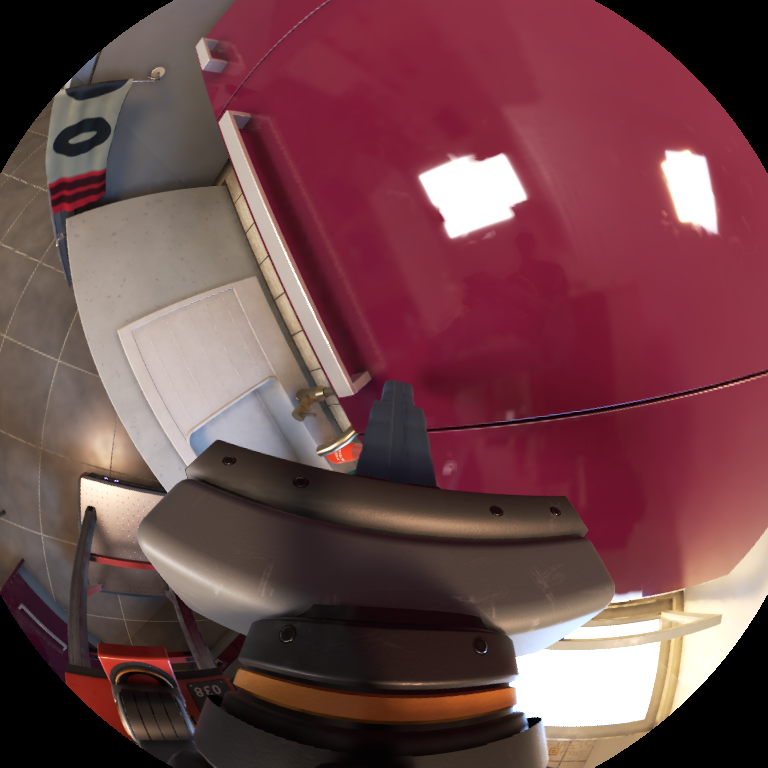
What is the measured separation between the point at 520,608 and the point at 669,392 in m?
0.226

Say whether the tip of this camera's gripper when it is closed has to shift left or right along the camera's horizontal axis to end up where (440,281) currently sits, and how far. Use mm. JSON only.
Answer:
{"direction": "right", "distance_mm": 34}

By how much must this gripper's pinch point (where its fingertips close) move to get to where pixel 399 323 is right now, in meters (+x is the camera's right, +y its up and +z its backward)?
(0.004, 0.062, -0.019)

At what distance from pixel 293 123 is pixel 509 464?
16.35 inches

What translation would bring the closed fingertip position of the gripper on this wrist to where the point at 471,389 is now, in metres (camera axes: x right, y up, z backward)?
(0.067, 0.004, -0.016)

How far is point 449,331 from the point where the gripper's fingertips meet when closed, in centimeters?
6.8

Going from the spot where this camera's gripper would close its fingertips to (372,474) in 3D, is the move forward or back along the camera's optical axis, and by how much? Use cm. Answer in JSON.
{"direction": "back", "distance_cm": 11.4}

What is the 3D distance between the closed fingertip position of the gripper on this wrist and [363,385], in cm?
6.3

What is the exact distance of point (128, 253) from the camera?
1.316 ft

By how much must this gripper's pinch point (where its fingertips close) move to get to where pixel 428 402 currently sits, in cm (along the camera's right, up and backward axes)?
(3.4, -0.9, -4.6)

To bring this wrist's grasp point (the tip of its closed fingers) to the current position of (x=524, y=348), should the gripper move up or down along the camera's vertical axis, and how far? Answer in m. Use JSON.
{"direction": "up", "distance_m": 0.036}

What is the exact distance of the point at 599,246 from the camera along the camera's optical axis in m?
0.118

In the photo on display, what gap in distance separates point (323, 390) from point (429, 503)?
70.0 cm

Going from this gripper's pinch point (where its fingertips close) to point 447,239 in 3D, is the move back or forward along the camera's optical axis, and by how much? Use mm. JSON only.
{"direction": "back", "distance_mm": 37}

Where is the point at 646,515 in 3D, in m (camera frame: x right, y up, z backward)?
(0.309, -0.155, -0.171)

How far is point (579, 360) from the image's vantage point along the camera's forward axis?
16.3 centimetres

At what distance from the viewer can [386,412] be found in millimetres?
146

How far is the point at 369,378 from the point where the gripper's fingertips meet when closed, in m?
0.070

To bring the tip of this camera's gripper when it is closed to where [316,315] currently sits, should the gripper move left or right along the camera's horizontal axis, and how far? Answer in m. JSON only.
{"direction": "left", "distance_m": 0.070}

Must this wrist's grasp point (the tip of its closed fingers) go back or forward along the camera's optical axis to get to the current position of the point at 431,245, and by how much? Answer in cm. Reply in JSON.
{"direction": "back", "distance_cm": 2.9}
